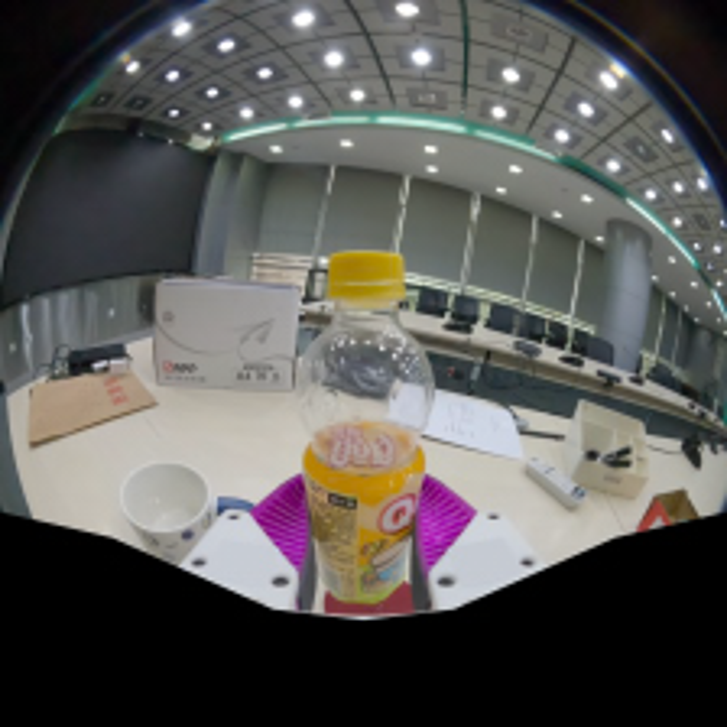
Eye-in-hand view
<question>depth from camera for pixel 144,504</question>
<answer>Pixel 144,504 has a depth from the camera of 0.6 feet.</answer>
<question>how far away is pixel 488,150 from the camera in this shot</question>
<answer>The picture puts pixel 488,150 at a depth of 8.6 feet.</answer>
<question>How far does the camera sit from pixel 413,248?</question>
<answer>The camera is separated from pixel 413,248 by 16.0 feet.</answer>
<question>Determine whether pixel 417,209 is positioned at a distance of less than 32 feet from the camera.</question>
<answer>Yep</answer>
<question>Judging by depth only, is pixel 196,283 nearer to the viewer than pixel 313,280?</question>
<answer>Yep</answer>
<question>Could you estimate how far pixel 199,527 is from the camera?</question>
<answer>Pixel 199,527 has a depth from the camera of 0.6 feet.</answer>
